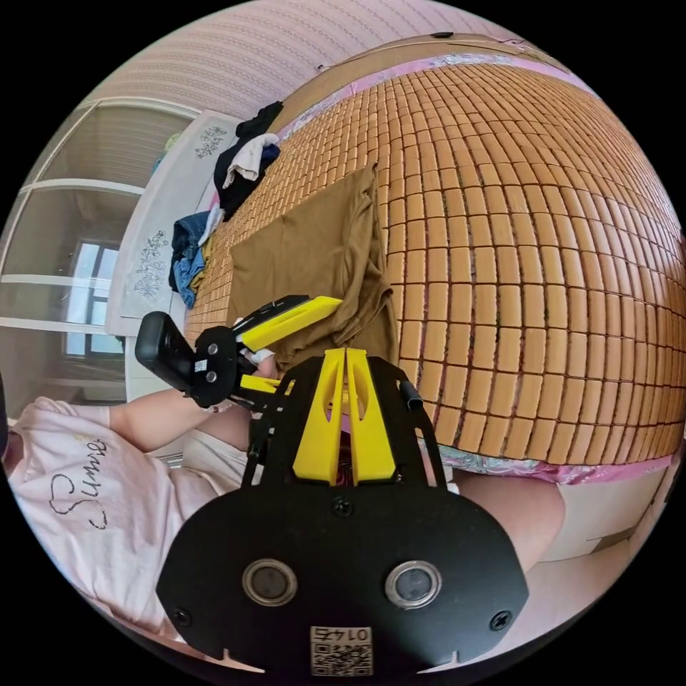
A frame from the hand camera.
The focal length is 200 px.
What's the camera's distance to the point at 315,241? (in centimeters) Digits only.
28.8
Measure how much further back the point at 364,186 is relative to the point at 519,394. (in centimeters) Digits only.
9.3
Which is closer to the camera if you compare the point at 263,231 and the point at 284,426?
point at 284,426
